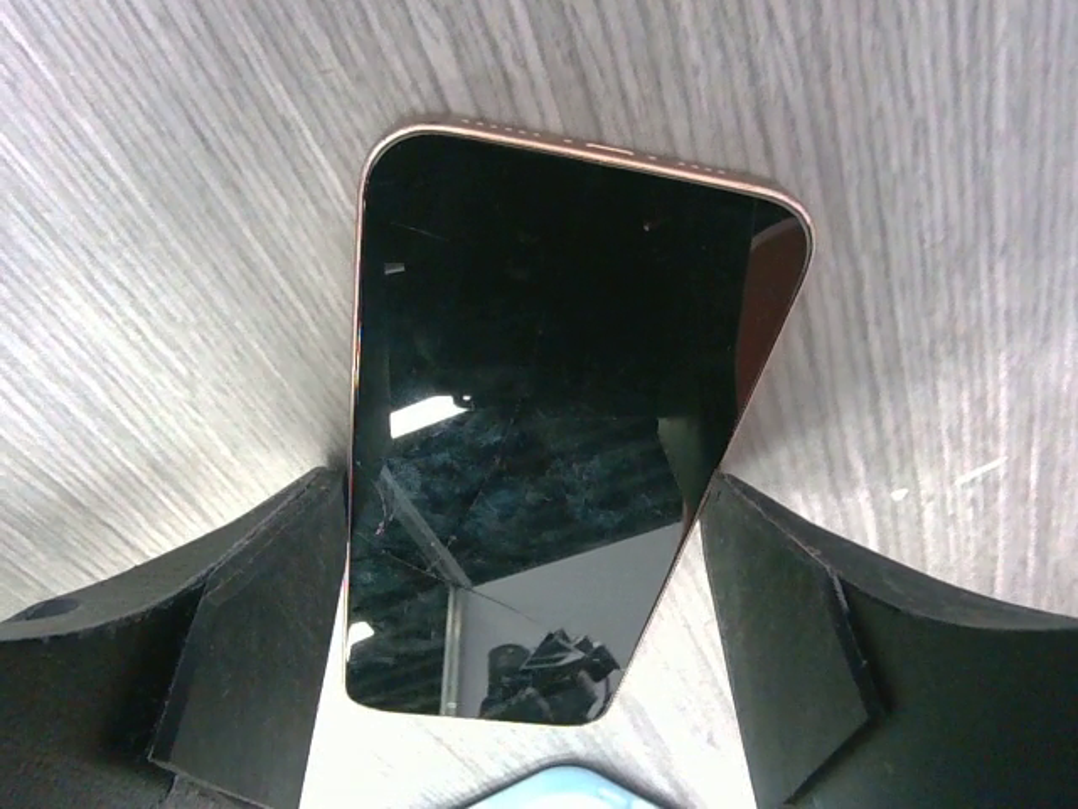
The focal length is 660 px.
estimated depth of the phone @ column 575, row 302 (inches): 5
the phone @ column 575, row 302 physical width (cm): 8
